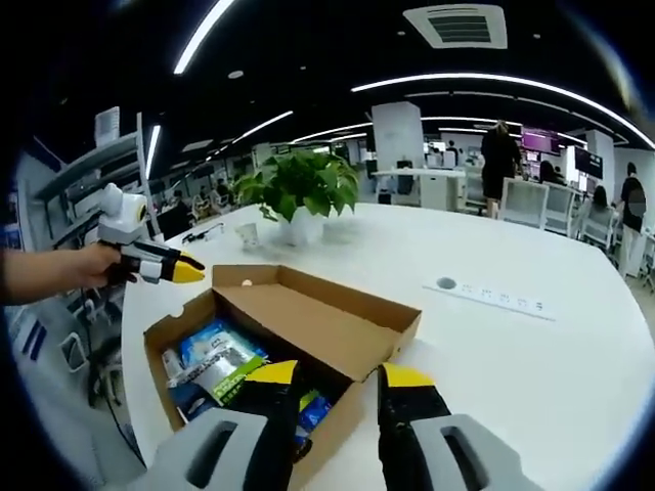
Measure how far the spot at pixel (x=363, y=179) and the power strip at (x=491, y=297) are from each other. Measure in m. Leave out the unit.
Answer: 5.077
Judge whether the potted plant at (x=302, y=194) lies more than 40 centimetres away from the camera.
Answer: yes
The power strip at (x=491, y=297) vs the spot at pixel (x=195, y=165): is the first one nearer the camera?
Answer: yes
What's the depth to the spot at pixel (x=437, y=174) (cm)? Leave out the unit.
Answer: 255.2
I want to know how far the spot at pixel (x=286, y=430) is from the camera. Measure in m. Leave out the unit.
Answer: 0.065
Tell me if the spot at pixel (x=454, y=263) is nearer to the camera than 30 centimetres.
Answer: no
